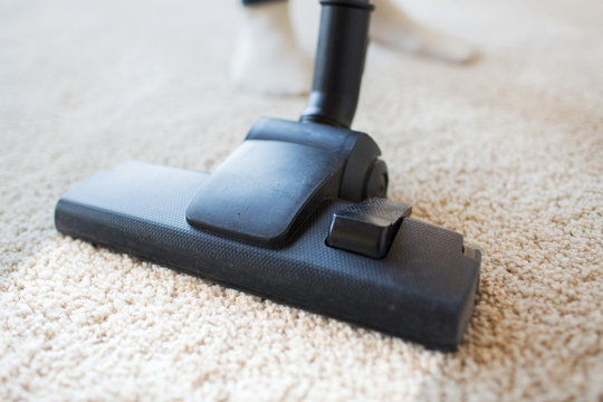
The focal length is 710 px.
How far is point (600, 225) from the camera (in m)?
0.516
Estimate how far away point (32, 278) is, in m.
0.478
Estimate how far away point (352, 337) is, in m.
0.421
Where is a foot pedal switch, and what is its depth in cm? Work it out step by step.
Location: (367, 227)
Opposite edges: (326, 241), (411, 211)
Span in pixels = sqrt((411 - 326)**2 + (241 - 211)**2) = 90 px
Physical span ~ 5.3 cm
Depth = focal length * physical span / span in pixels = 710 * 5.3 / 90 = 41.8 cm
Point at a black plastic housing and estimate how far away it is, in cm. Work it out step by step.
Location: (289, 269)
Opposite edges: (61, 199), (470, 303)
Span in pixels = sqrt((470 - 61)**2 + (303 - 199)**2) = 422 px
Physical span ~ 25.3 cm
Depth = focal length * physical span / span in pixels = 710 * 25.3 / 422 = 42.6 cm
